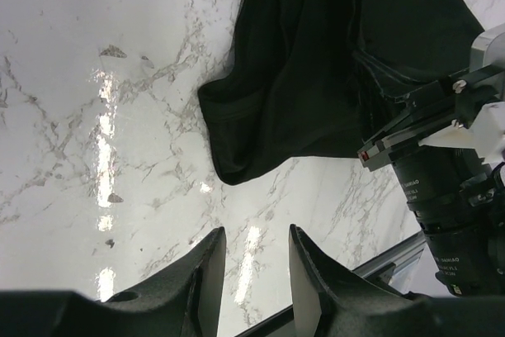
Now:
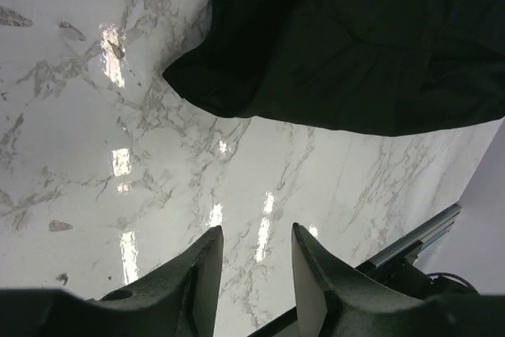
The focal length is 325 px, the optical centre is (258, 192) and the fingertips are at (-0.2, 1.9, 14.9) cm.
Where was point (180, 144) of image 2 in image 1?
[203, 146]
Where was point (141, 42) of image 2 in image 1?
[186, 72]
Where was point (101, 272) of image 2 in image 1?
[136, 243]
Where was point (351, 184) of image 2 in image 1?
[329, 197]
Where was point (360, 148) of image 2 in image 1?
[335, 166]
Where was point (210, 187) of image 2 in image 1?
[221, 183]
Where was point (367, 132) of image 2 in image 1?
[340, 155]
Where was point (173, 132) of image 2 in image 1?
[199, 136]
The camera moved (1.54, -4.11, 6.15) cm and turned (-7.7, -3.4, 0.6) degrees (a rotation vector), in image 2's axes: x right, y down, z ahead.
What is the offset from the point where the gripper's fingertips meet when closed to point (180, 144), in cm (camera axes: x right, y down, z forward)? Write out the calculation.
Match in image 1: (203, 146)
Lens distortion: small
With the camera's turn undone = (203, 146) rotated by (7.7, 3.4, -0.6) degrees = (221, 101)
Parallax in y = 101 − 144 = -43 px
Pixels from centre = 101 − 192 = -91 px
Depth = (focal length × move down − pixels from centre × move ahead) / parallax = (325 × (-4.11) − (-91) × 6.15) / (-43) = (-1335.75 − (-559.65)) / (-43) = -776.1 / (-43) = 18.0 cm
Right of the camera = (x − centre x) × depth / focal length = (180 − 258) × 18.0 / 325 = -4.3 cm
Down from the camera = (y − centre y) × depth / focal length = (144 − 192) × 18.0 / 325 = -2.7 cm
From the fingertips = (right, down, depth) − fingertips = (-4.3, -2.7, 18.0) − (-0.2, 1.9, 14.9) = (-4.1, -4.6, 3.1) cm
Between the fingers? no
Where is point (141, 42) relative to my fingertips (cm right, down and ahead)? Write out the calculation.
Match in image 1: (186, 72)
Lens distortion: small
With the camera's turn undone = (186, 72) rotated by (7.7, 3.4, -0.6) degrees = (201, 22)
Parallax in x = 201 − 141 = 60 px
Pixels from centre = 201 − 258 = -57 px
Depth = (focal length × move right − pixels from centre × move ahead) / parallax = (325 × 1.54 − (-57) × 6.15) / 60 = (500.5 − (-350.55)) / 60 = 851.05 / 60 = 14.2 cm
Right of the camera = (x − centre x) × depth / focal length = (141 − 258) × 14.2 / 325 = -5.1 cm
Down from the camera = (y − centre y) × depth / focal length = (42 − 192) × 14.2 / 325 = -6.6 cm
From the fingertips = (right, down, depth) − fingertips = (-5.1, -6.6, 14.2) − (-0.2, 1.9, 14.9) = (-4.9, -8.5, -0.7) cm
Between the fingers? no
